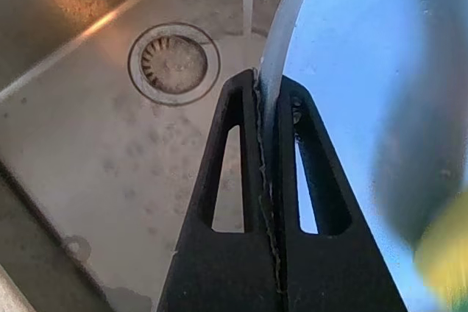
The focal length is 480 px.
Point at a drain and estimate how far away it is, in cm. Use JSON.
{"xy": [173, 53], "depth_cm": 62.3}
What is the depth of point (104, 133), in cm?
58.0
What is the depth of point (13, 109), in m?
0.584
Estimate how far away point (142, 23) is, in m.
0.635
